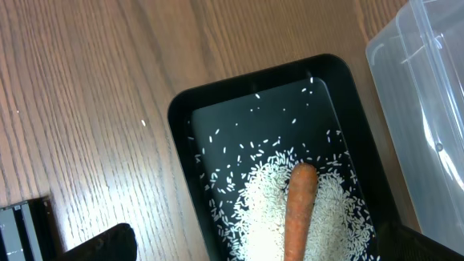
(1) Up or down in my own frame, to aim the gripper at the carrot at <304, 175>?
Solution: Down.
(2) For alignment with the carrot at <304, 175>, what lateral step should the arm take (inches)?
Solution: Right by 1.9 inches.
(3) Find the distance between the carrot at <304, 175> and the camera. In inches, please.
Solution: ~10.2 inches.
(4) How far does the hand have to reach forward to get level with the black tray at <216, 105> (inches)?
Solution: ~7.9 inches.
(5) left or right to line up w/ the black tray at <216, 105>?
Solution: Left.
